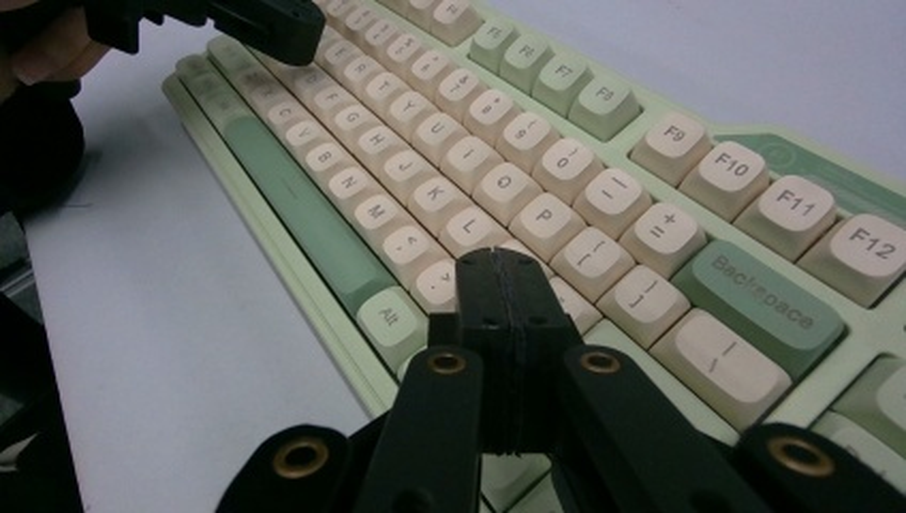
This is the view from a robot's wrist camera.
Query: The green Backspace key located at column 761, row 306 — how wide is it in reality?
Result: 0.018 m
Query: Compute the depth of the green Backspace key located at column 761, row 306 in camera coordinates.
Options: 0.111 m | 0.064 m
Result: 0.111 m
